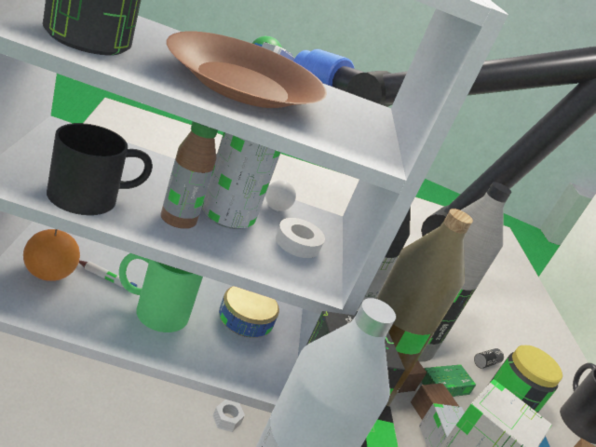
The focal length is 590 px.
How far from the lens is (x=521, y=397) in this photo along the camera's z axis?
88.1 centimetres

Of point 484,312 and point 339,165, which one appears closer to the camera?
point 339,165

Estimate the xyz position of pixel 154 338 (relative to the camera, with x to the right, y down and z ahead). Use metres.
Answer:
(-0.191, 0.153, 0.791)

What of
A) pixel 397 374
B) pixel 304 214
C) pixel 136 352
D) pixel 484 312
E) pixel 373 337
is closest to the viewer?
pixel 373 337

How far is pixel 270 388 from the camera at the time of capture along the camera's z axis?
787mm

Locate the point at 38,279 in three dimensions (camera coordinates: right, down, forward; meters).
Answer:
(-0.353, 0.077, 0.809)

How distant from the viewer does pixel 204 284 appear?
0.92 m

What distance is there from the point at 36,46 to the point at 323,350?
1.282 ft

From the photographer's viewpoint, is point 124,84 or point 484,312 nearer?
point 124,84

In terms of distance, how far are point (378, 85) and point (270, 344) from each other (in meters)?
0.43

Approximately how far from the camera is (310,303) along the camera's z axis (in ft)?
2.24

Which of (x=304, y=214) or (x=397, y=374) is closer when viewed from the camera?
(x=397, y=374)

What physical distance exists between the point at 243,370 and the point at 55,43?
0.46m

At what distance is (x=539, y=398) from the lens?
0.88 meters

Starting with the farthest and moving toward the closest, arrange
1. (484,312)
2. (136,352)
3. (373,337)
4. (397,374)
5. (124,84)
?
(484,312)
(136,352)
(397,374)
(124,84)
(373,337)

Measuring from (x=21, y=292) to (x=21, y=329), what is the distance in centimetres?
6.5

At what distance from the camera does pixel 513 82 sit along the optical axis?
86.2 cm

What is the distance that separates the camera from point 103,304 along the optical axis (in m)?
0.81

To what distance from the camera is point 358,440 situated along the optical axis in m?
0.52

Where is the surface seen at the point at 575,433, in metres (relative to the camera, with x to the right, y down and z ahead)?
(0.443, 0.335, 0.948)

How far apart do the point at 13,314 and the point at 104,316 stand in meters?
0.11

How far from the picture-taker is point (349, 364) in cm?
49.3

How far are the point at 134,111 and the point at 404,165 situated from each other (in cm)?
93.2
